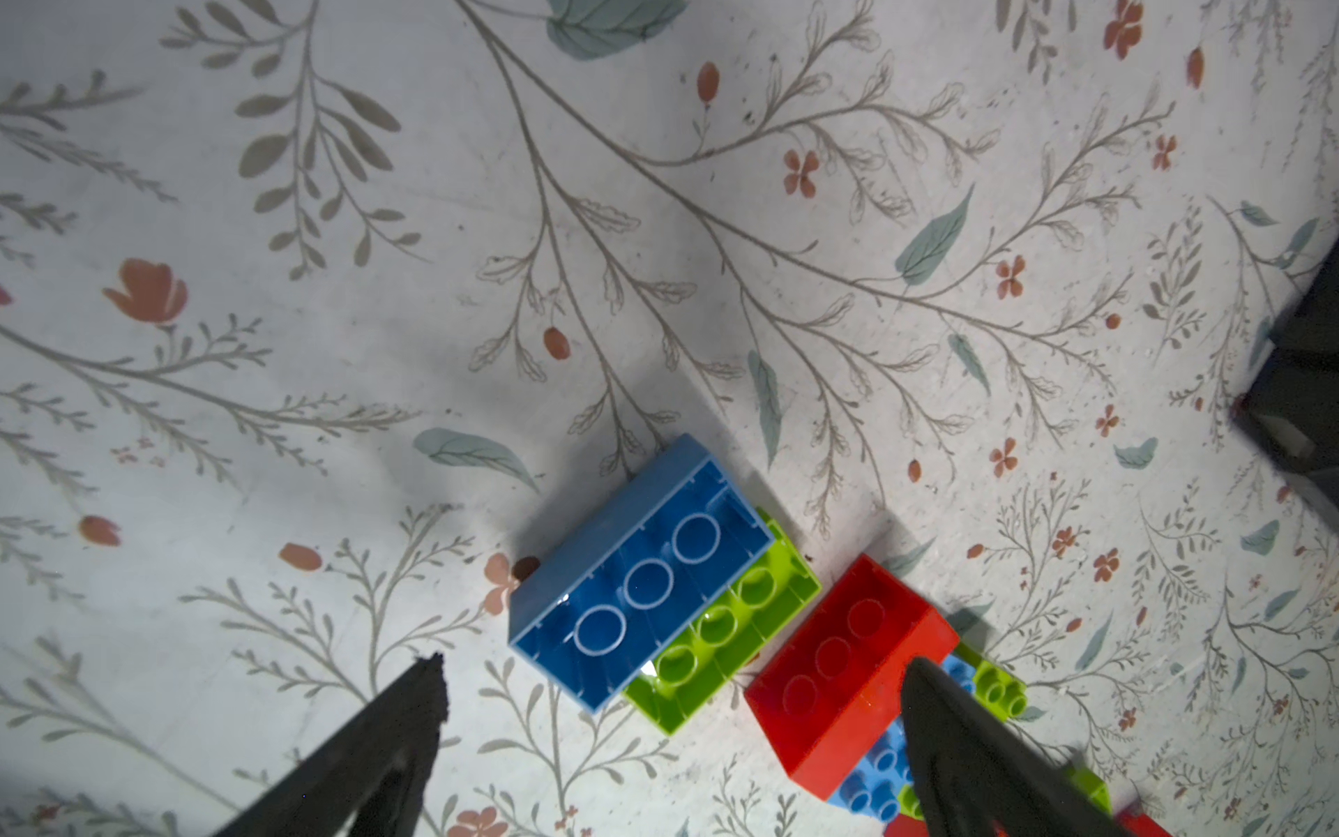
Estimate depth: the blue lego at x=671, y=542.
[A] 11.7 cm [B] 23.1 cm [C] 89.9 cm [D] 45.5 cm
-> A
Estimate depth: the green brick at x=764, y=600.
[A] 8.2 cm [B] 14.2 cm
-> B
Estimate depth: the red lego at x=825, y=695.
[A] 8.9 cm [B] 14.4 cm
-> B
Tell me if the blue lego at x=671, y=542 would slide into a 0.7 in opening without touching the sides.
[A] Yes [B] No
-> B
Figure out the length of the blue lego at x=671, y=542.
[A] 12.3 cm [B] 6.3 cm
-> B
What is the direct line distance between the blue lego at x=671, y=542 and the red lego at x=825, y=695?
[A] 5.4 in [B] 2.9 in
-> B
